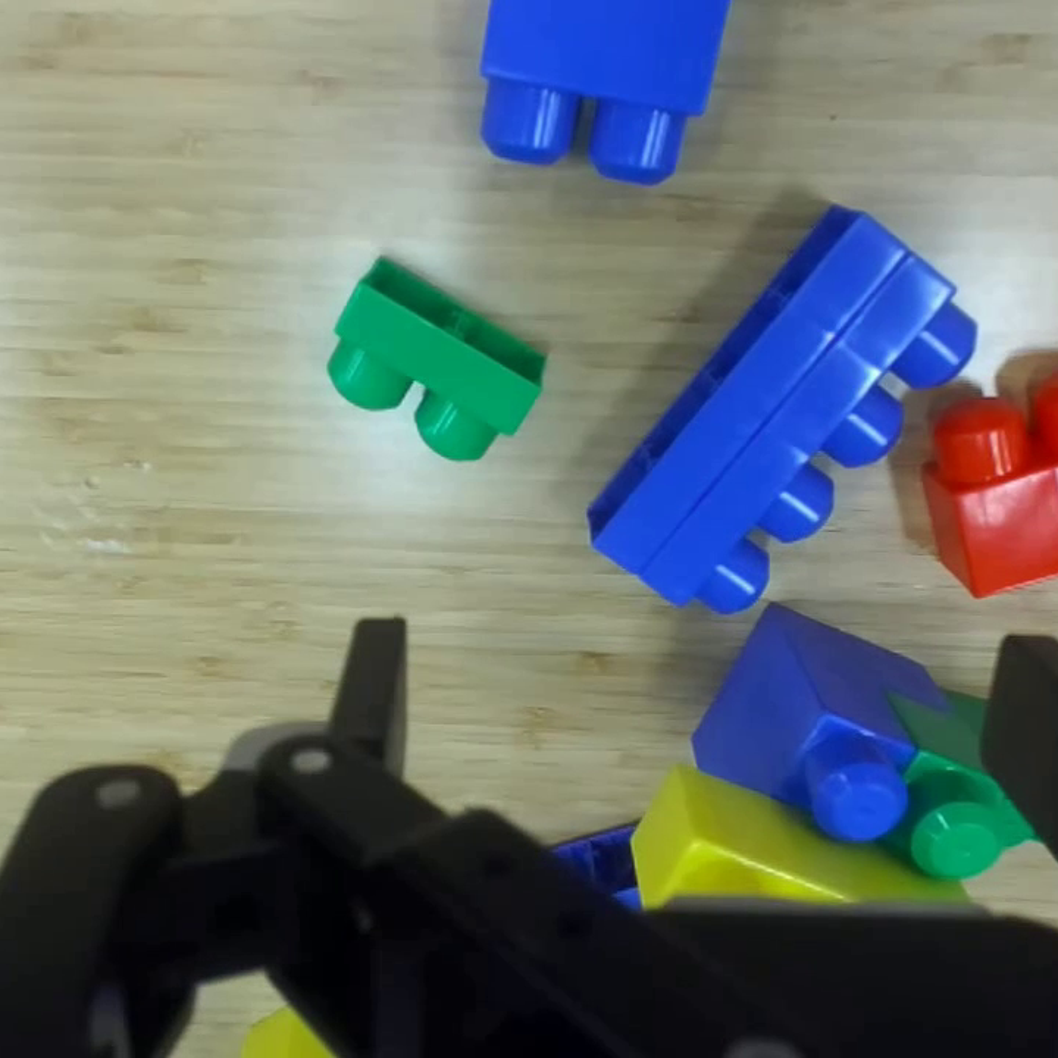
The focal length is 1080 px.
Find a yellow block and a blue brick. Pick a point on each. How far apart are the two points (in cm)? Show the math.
Yellow block: at (723, 842), depth ≈ 28.7 cm
Blue brick: at (619, 53), depth ≈ 29.0 cm
Difference in the image plane ≈ 21.3 cm
Depth difference = 29.0 − 28.7 = 0.3 cm
Straight-line distance = √(difference in the image plane² + depth difference²) = √(21.3² + 0.3²) = 21.3 cm
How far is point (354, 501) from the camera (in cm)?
37.4
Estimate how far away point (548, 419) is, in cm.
36.2
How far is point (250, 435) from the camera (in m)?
0.365
